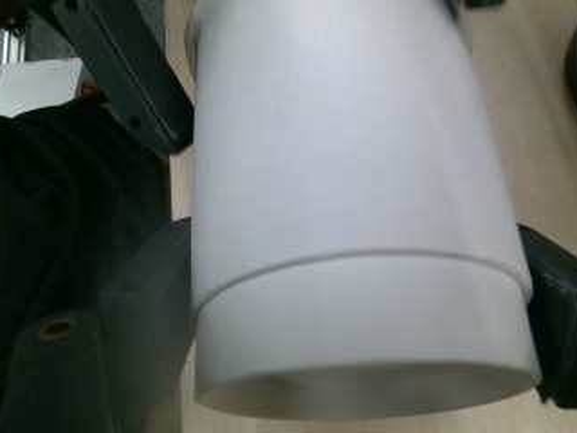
In this image, the depth of the cup at pixel (348, 181) is roughly 5.4 cm.
Relative to the camera, point (350, 49) sits at a depth of 6.3 cm.
When point (11, 47) and point (462, 361) are compared by camera distance, the farther is point (11, 47).
When point (556, 322) and point (516, 193) are compared by distance to the camera, the closer is point (556, 322).
From where the picture was taken, point (503, 208) is about 6.3 cm away.
